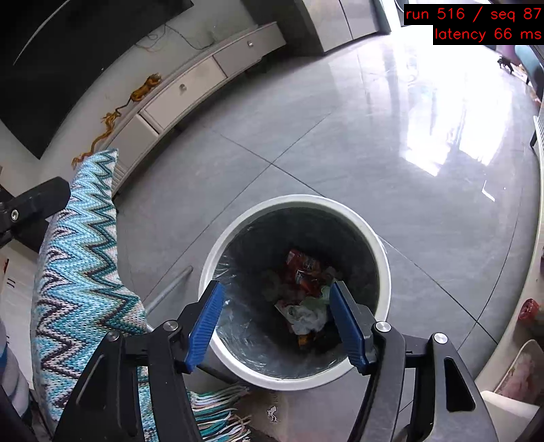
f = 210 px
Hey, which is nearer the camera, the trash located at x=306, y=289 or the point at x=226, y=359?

point at x=226, y=359

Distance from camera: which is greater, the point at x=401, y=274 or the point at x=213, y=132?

point at x=213, y=132

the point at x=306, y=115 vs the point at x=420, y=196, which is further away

point at x=306, y=115

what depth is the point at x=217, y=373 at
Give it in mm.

407

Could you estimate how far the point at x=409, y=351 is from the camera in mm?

62

